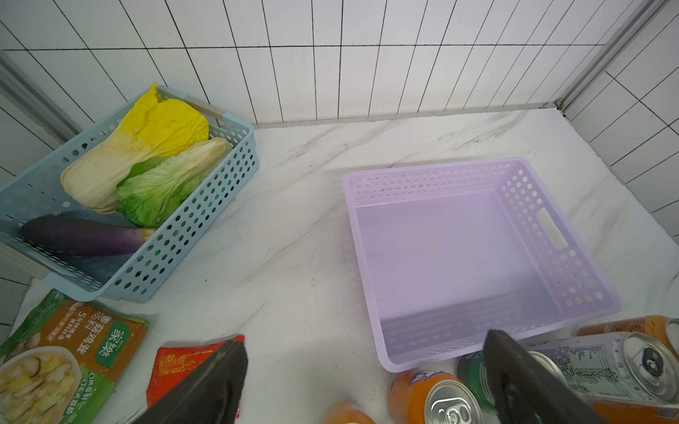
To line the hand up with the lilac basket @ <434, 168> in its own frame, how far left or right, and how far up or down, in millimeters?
Right by 138 mm, then down by 30 mm
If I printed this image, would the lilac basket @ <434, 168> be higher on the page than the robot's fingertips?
Yes
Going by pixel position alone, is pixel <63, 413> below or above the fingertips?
Below
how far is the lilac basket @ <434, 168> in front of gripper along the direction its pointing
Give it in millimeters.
Around 322 mm
